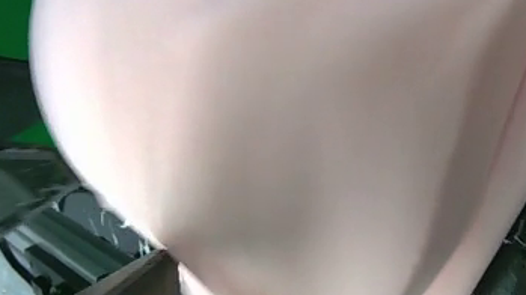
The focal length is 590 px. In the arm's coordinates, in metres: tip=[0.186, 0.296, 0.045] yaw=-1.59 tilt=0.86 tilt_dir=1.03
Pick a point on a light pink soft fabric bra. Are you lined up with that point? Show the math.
Light pink soft fabric bra: pixel (324, 41)
Where the gripper would land if it went straight down: (342, 266)
Offset right in the image: about 0.008 m (as if seen from straight overhead; perspective puts the point's pixel left of the landing spot)
Offset up in the image: about 0.060 m
Image right, in the arm's axes = (cos(yaw), sin(yaw)) = (cos(-1.59), sin(-1.59)) = (-0.019, -1.000)
Image up, in the arm's axes = (-sin(yaw), cos(yaw)) = (1.000, -0.019)
Move = offset right * image right + offset up * image up = 0.008 * (-0.019, -1.000) + 0.060 * (1.000, -0.019) = (0.060, -0.009) m
Target = tip + move = (0.186, 0.296) + (0.060, -0.009) = (0.246, 0.287) m
Length of the move = sqrt(0.060^2 + (-0.009)^2) = 0.061 m
Lined up (within 0.02 m)? 0.061 >= 0.02, so no
